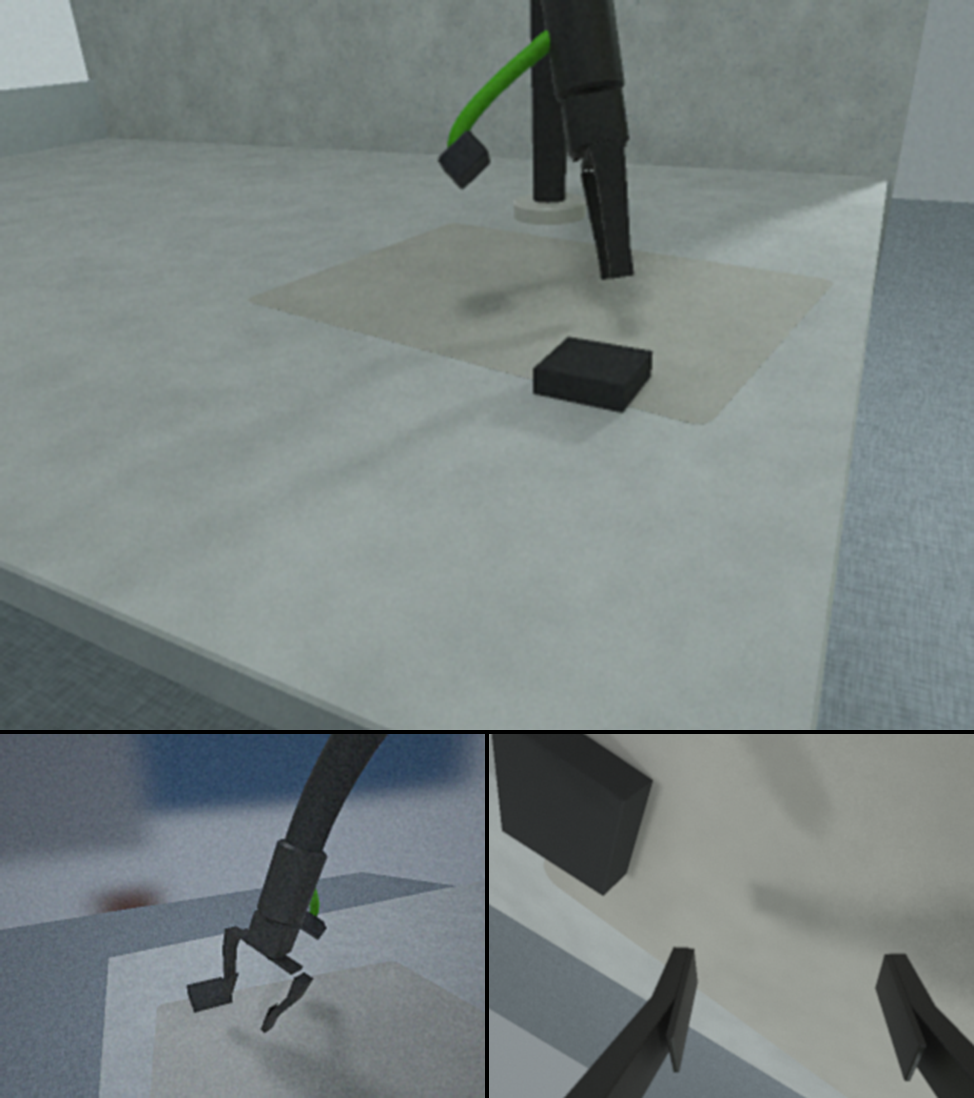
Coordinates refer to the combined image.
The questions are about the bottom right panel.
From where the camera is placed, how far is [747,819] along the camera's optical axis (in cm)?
14.5

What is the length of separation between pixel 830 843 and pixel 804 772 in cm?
2.9

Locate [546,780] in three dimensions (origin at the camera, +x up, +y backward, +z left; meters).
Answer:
(0.053, -0.146, 0.072)

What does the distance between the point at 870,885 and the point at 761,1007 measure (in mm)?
122

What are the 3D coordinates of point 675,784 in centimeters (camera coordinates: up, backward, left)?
(5.3, -14.8, 2.2)

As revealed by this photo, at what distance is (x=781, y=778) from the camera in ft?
0.417

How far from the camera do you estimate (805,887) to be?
0.156 metres

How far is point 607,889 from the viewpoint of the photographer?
18.4 cm

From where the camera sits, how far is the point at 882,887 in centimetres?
14.0

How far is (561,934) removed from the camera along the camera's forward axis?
0.282 m

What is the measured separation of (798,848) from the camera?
0.472ft

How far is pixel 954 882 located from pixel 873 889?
0.092ft

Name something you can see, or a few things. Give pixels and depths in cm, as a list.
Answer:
- box [566, 794]: 14.7 cm

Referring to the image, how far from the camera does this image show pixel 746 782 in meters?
0.134
